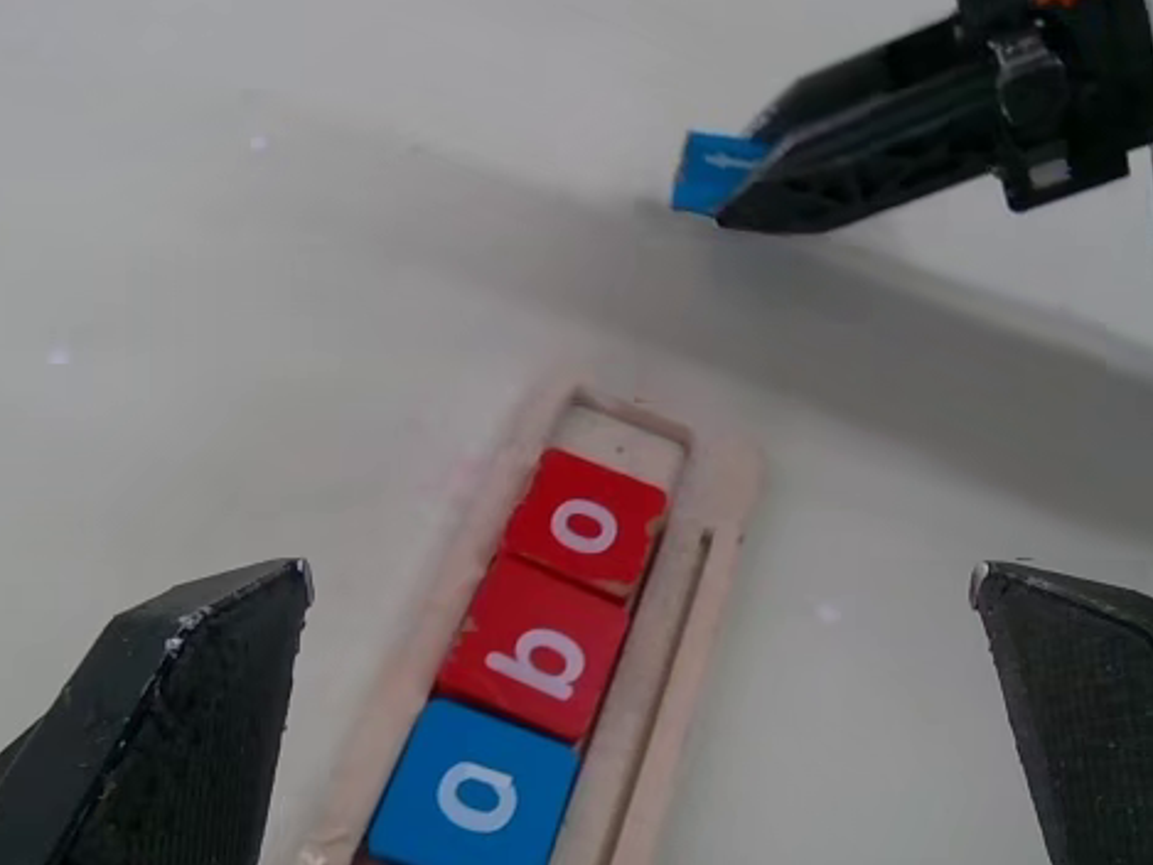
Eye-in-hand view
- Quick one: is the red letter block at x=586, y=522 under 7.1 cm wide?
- yes
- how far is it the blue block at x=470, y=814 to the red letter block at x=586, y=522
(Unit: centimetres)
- 6.9 cm
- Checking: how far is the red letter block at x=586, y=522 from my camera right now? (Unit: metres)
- 0.213 m
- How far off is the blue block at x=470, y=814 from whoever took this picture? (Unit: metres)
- 0.175 m
